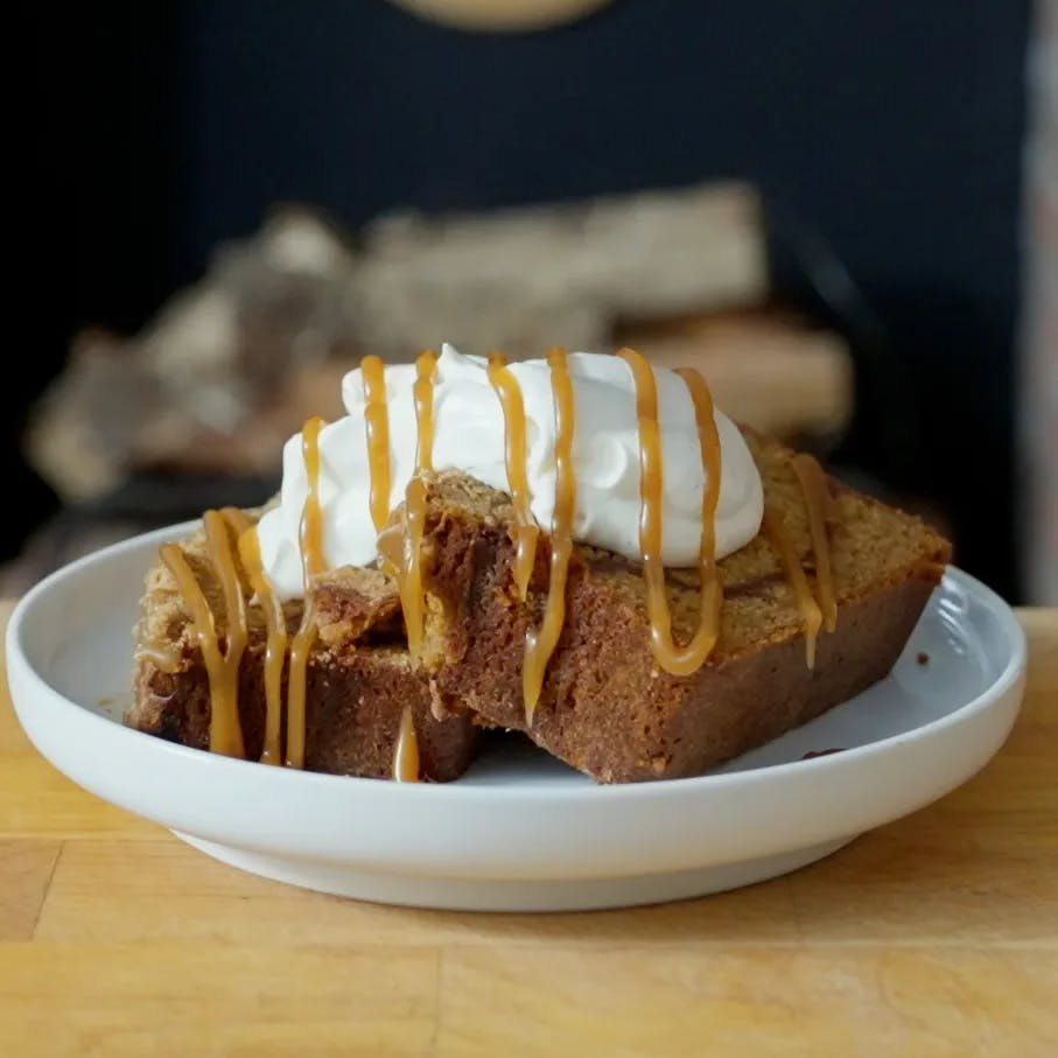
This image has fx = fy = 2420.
How far from the dessert on plate at (529,580) is the swirl of cream at (487,461)? Reply in plain English. The direct distance between the swirl of cream at (487,461) and the dessert on plate at (529,580) works out to 2.6 centimeters.
Which object, the dessert on plate at (529,580) or the swirl of cream at (487,461), has the longer longest side? Reply in plain English. Of the dessert on plate at (529,580) and the swirl of cream at (487,461), the object with the longer maximum extent is the dessert on plate.
